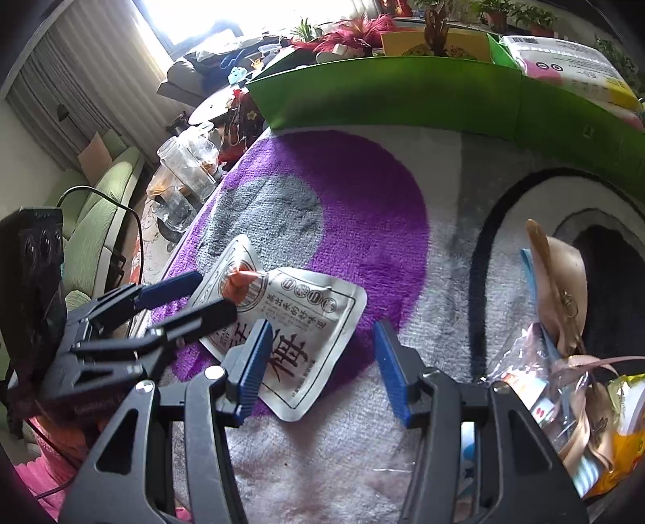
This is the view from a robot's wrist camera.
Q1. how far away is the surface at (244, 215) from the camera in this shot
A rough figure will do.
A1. 198 mm

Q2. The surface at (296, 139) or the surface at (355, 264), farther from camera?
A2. The surface at (296, 139)

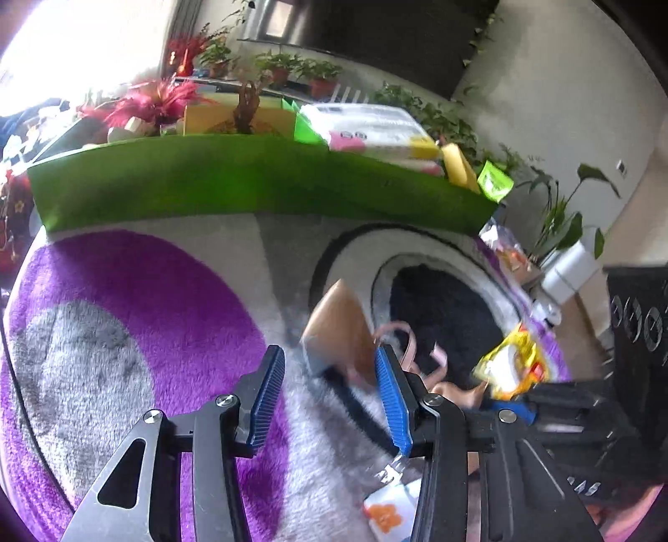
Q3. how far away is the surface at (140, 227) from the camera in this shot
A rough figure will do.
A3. 161 mm

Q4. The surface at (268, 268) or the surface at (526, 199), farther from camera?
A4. The surface at (526, 199)

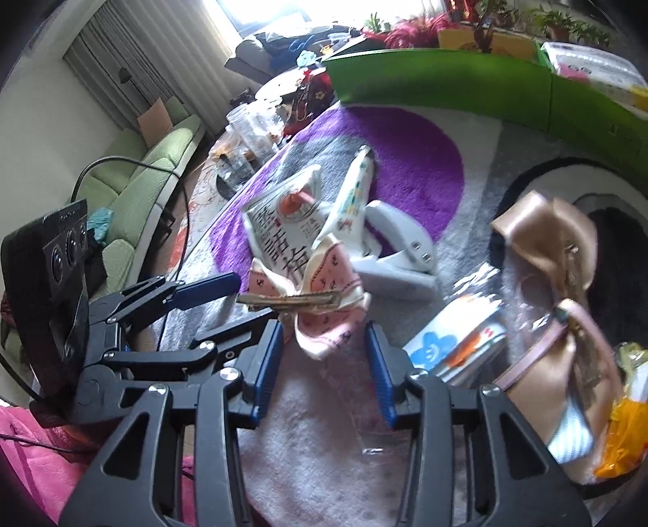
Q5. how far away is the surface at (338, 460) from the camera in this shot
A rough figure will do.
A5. 97 mm

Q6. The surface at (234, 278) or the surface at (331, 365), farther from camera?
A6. The surface at (234, 278)

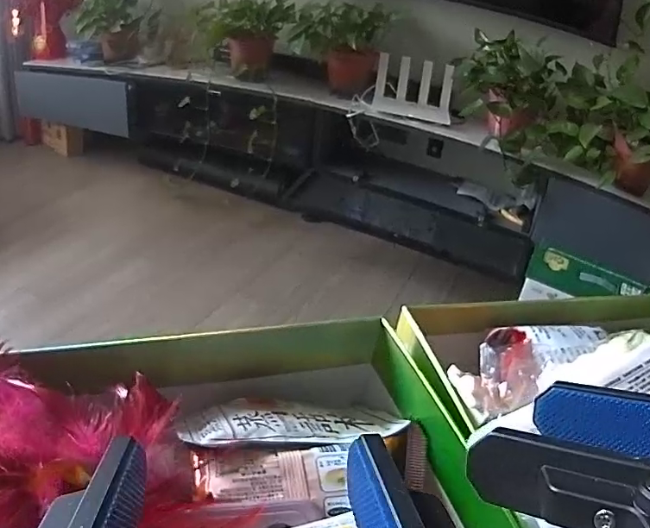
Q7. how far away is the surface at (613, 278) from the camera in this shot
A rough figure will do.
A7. 1133 mm

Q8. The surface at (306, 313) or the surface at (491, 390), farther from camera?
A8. The surface at (306, 313)

